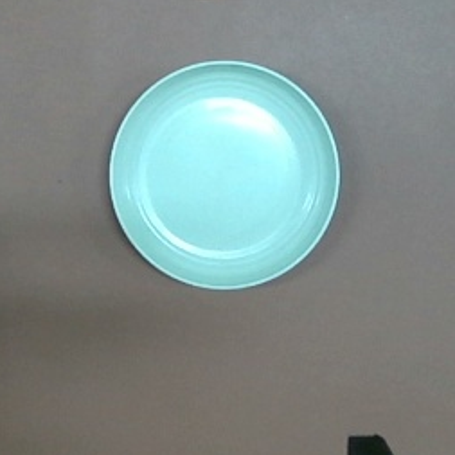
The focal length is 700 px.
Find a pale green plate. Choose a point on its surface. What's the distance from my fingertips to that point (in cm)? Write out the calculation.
Where the fingertips would meet: at (149, 432), depth ≈ 15.5 cm
Pale green plate: at (223, 160), depth ≈ 61.5 cm
Ahead = object depth - fingertip depth = 61.5 - 15.5 = 46.0 cm
Right of the fingertips ≈ 3.7 cm
Down from the fingertips ≈ -8.2 cm
Distance = sqrt(ahead^2 + right^2 + down^2) = sqrt(46.0^2 + 3.7^2 + (-8.2)^2) = 46.9 cm
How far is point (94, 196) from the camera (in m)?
0.631
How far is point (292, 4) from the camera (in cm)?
60.6
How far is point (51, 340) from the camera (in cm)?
64.7
